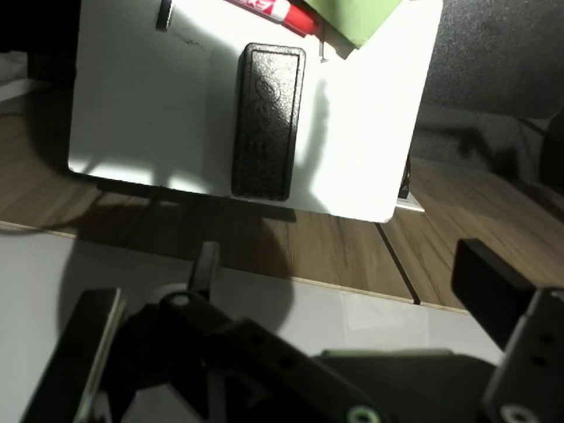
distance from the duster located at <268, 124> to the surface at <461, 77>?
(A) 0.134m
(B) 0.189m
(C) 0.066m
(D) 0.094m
B

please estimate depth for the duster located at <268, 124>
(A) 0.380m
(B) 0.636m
A

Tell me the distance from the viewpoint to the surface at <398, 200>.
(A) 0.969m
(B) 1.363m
A

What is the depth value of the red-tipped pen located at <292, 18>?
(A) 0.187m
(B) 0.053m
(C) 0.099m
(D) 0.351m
D

